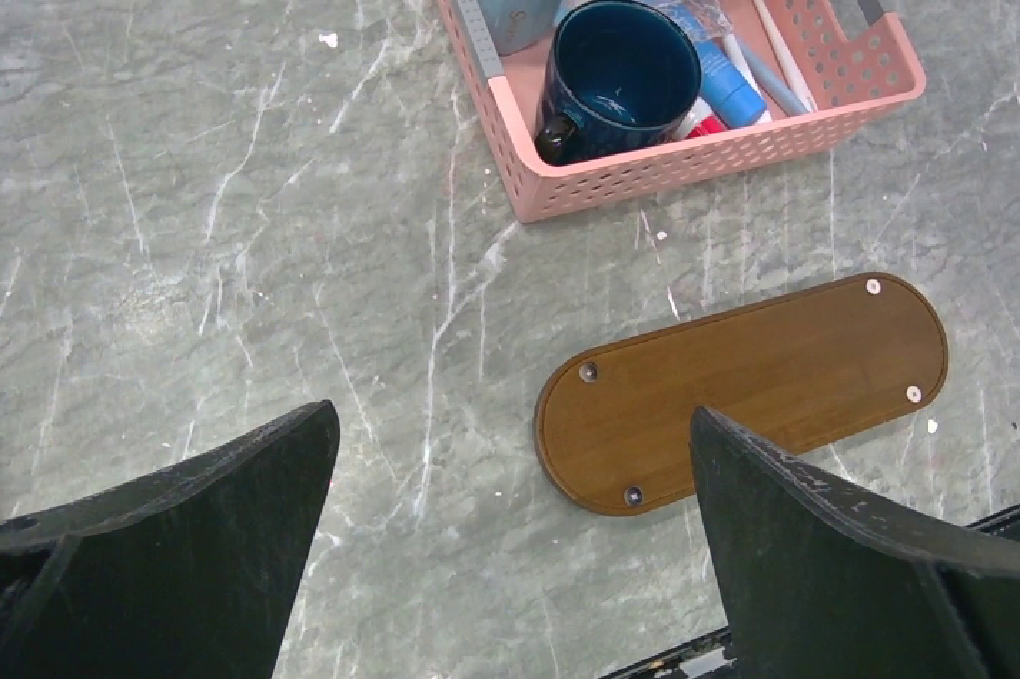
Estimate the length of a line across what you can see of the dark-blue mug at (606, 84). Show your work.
Physical size ≈ 8.9 cm
Edge pixels: (547, 75), (695, 99)
Size in pixels = √((695 - 547)² + (99 - 75)²) = 150 px
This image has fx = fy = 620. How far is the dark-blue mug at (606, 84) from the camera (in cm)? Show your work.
Distance from the camera = focal length · physical size / size in pixels = 620 · 8.9 / 150 = 36.8 cm
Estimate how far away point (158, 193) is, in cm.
36.1
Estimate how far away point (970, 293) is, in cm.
48.7
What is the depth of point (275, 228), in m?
0.372
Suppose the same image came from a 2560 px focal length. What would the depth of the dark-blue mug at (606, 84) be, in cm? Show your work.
Distance from the camera = focal length · physical size / size in pixels = 2560 · 8.9 / 150 = 151.9 cm
